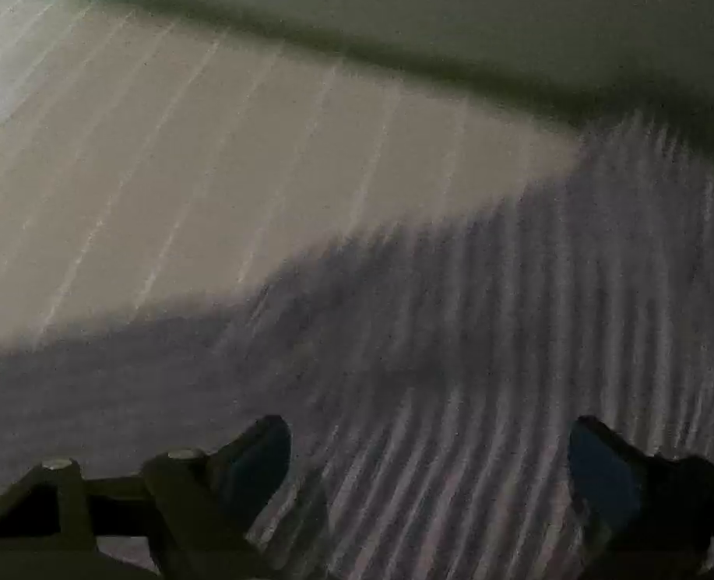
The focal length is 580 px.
The range from the camera to pixel 60,43 is 0.33 m.
The range from the camera to pixel 289,202 is 0.28 m.
The direct distance between pixel 633,5 and pixel 76,139 works out to 0.30 m.
For pixel 119,258 versus pixel 393,163, closer to the camera is pixel 119,258.
Looking at pixel 633,5 and pixel 76,139, the camera sits closer to pixel 633,5.
